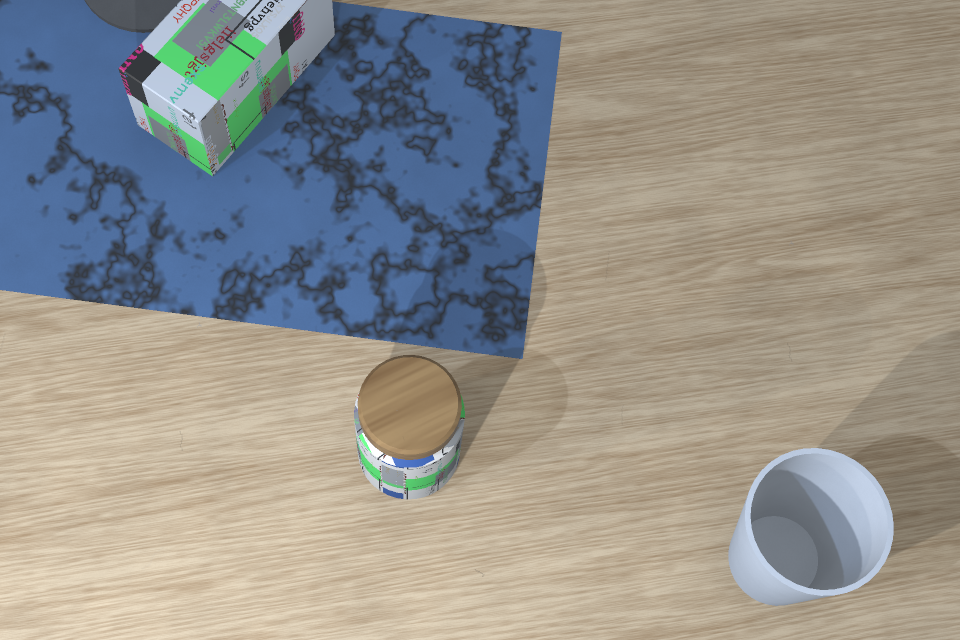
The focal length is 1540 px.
Input: Please report the distance between the lens and the spot at pixel (x=415, y=552).
Output: about 888 mm
Input: Find the distance between the cup at (x=810, y=529) and the camera.
Output: about 894 mm
Input: How distant is the cup at (x=810, y=529) from the jar at (x=409, y=426)?
Output: about 252 mm
Input: Using depth, how far is the spot at pixel (x=826, y=506) from the spot at pixel (x=795, y=576)?
Output: about 53 mm
Input: Farther one, the jar at (x=409, y=426) or the spot at pixel (x=279, y=271)?
Output: the spot at pixel (x=279, y=271)
